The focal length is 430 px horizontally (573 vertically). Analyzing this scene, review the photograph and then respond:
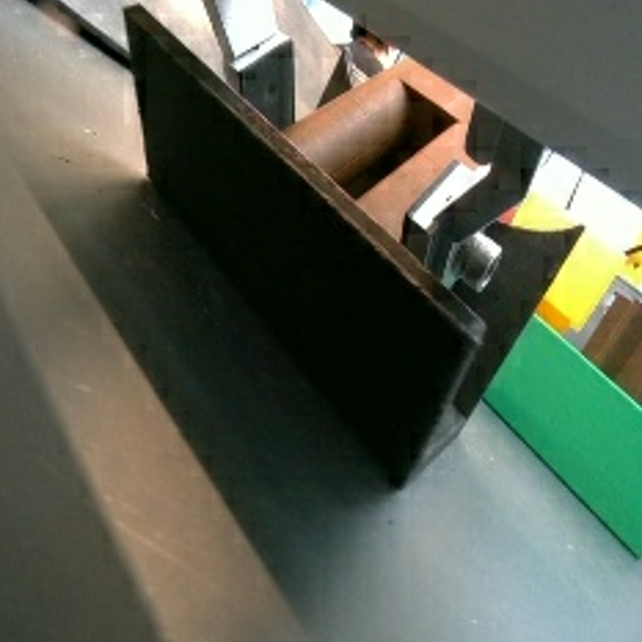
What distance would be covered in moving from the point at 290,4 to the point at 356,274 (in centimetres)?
53.0

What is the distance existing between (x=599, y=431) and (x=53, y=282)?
267 millimetres

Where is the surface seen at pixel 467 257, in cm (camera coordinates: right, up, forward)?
(3.5, 1.1, 10.2)

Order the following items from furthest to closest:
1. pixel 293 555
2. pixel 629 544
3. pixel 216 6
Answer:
1. pixel 629 544
2. pixel 216 6
3. pixel 293 555

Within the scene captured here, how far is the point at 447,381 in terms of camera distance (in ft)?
0.275

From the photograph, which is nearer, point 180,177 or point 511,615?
point 511,615

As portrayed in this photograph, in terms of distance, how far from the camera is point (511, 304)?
0.537 ft

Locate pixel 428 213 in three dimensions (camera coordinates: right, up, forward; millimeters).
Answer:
(24, 18, 98)

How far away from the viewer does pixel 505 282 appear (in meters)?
0.165

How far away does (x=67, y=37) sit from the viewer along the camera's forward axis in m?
0.250

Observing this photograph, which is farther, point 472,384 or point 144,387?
point 472,384

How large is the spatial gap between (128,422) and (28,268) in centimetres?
3.1

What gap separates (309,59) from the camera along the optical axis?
1.862 feet

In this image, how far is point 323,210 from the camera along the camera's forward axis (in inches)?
3.58

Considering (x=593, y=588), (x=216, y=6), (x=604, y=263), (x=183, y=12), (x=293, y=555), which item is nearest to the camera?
(x=293, y=555)

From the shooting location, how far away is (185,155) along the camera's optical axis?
125 millimetres

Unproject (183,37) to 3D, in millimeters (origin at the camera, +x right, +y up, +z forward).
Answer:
(-113, 175, 350)

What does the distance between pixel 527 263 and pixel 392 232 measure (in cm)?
7.5

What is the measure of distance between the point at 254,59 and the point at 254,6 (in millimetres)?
11

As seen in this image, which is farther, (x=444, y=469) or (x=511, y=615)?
(x=444, y=469)

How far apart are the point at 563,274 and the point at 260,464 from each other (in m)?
0.251

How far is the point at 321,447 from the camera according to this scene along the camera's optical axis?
0.319ft

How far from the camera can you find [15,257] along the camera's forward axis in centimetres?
7.5
